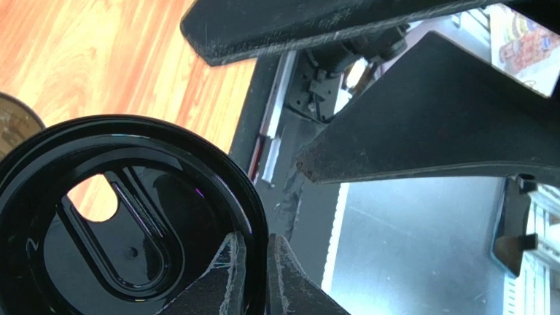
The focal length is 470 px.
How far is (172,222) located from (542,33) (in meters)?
0.854

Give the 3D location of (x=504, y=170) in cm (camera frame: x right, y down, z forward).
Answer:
(7.6, 0.5, 16.4)

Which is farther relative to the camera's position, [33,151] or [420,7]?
[33,151]

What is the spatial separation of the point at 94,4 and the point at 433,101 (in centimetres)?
41.8

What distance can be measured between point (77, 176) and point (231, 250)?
5.4 centimetres

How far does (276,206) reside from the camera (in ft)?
1.768

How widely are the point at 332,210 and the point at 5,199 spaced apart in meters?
0.478

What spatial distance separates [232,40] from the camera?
0.098 metres

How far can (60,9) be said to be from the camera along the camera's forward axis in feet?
1.520

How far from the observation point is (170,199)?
0.145 meters

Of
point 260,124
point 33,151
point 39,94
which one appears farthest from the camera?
point 260,124

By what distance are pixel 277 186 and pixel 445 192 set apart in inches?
12.08

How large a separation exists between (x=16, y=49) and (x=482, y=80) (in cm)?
41.0

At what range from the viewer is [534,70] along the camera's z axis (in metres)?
0.814

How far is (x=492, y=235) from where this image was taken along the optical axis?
76.0cm

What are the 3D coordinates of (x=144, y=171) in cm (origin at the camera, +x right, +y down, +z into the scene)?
(-4.2, 0.4, 14.3)

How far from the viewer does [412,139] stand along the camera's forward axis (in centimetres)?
17.5

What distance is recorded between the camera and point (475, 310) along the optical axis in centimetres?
68.5

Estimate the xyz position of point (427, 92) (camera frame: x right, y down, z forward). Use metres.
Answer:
(0.055, -0.024, 0.180)

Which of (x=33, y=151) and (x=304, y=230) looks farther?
(x=304, y=230)

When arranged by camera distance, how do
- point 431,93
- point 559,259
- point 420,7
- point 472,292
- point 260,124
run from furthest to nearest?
point 559,259 > point 472,292 > point 260,124 > point 431,93 > point 420,7

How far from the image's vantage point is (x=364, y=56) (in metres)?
0.563
